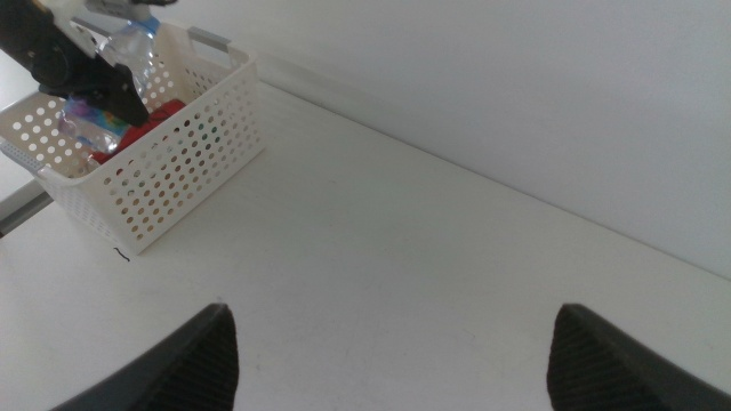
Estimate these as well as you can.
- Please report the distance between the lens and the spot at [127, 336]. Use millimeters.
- 558 mm.
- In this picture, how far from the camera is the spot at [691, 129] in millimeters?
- 492 mm.
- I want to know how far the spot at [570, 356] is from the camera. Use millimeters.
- 107 mm.
